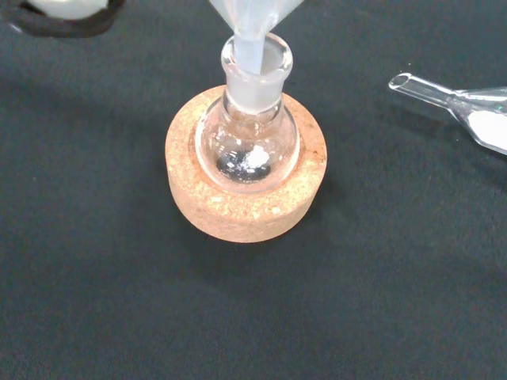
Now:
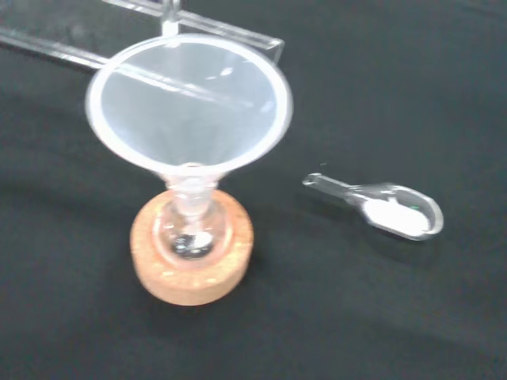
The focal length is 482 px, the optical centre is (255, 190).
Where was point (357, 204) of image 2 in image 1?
[460, 116]
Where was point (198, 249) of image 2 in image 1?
[255, 168]
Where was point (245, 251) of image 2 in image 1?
[319, 172]
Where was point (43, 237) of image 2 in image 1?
[53, 148]
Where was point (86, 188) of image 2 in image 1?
[106, 87]
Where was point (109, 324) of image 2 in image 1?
[140, 262]
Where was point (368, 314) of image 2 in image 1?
[477, 259]
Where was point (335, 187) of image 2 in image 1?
[431, 92]
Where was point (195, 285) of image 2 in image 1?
[253, 216]
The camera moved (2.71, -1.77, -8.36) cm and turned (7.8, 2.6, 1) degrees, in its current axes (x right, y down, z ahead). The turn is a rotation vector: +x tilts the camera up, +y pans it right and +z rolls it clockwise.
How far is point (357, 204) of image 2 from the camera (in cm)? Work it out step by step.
Match in image 1: (460, 116)
Lens distortion: small
With the camera's turn undone = (460, 116) rotated by (-7.8, -2.6, -1) degrees = (432, 180)
Parallax in x = 432 − 357 = 75 px
Pixels from centre = 432 − 255 = 177 px
Depth = (focal length × move right − pixels from centre × move ahead) / parallax = (482 × 2.71 − 177 × (-8.36)) / 75 = (1306.22 − (-1479.72)) / 75 = 2785.94 / 75 = 37.1 cm
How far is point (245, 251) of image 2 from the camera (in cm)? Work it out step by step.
Match in image 1: (319, 172)
Lens distortion: small
With the camera's turn undone = (319, 172) rotated by (-7.8, -2.6, -1) degrees = (297, 237)
Parallax in x = 297 − 245 = 52 px
Pixels from centre = 297 − 255 = 42 px
Depth = (focal length × move right − pixels from centre × move ahead) / parallax = (482 × 2.71 − 42 × (-8.36)) / 52 = (1306.22 − (-351.12)) / 52 = 1657.34 / 52 = 31.9 cm
